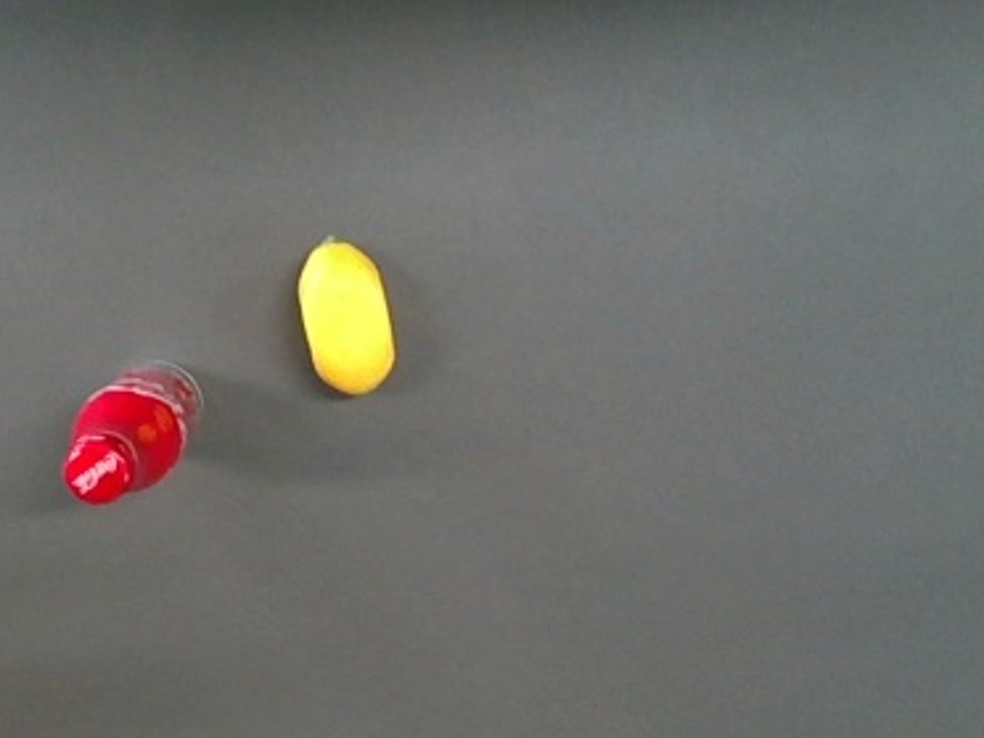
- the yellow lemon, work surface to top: 4.2 cm
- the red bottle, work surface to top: 16.3 cm
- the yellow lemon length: 8.5 cm
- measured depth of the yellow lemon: 55.6 cm
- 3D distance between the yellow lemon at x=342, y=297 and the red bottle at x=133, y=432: 14.9 cm
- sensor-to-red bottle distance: 46.9 cm
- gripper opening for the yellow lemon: 4.8 cm
